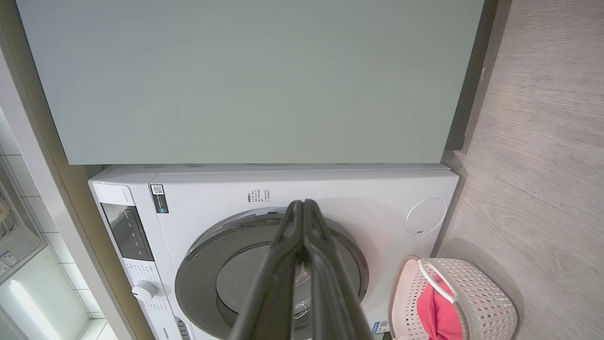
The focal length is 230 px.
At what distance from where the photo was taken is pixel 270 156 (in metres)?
0.491

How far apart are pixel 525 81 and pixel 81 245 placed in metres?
1.004

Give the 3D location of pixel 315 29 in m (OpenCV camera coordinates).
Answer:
(0.024, -0.285, 0.404)

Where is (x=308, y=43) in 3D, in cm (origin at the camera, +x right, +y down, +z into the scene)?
(1.1, -26.5, 41.2)

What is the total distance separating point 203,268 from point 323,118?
1.428 feet

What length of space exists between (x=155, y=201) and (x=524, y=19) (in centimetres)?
84.1

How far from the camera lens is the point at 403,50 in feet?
1.435

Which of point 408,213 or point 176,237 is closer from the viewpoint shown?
point 176,237

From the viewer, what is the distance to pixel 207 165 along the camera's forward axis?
1.642 feet

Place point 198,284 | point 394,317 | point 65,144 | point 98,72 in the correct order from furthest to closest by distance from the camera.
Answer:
point 394,317, point 198,284, point 65,144, point 98,72

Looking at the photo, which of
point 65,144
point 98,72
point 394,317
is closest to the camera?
point 98,72

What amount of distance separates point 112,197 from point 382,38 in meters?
0.636

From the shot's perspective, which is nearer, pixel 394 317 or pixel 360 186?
pixel 360 186

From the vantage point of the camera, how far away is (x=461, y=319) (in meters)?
0.409

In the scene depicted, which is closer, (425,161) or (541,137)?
(541,137)

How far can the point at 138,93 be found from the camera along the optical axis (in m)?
0.407

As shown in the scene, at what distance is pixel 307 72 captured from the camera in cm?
43.2

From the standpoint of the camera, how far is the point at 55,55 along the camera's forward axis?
0.361m

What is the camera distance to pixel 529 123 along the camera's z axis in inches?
16.91

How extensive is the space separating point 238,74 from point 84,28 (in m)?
0.254

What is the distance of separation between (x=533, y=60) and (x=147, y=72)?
0.716 metres

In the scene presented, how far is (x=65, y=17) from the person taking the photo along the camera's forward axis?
34.2 cm

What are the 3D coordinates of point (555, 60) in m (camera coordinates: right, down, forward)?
(0.448, -0.229, 0.377)
